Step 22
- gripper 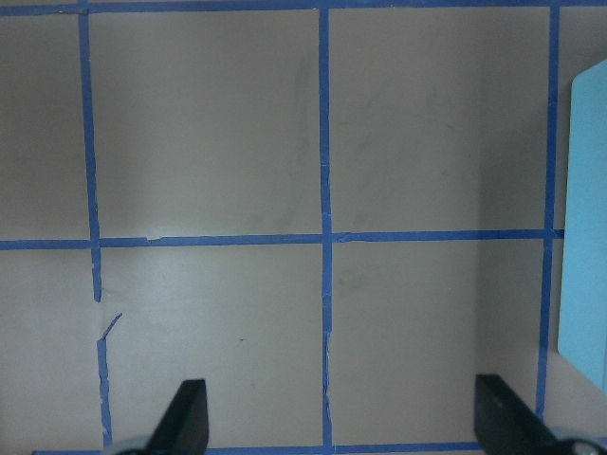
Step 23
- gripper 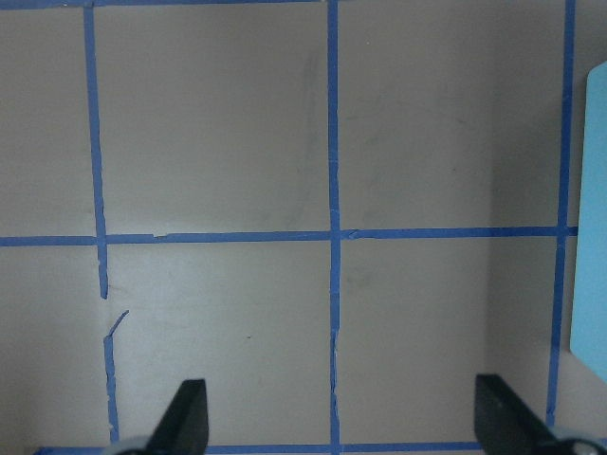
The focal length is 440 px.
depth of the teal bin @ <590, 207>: 0.434m
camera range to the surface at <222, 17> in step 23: 0.434m
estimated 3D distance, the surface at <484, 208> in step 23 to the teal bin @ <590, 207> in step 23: 0.100m
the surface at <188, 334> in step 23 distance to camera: 0.474m
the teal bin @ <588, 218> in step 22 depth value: 0.423m
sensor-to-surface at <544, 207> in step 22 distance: 0.465m
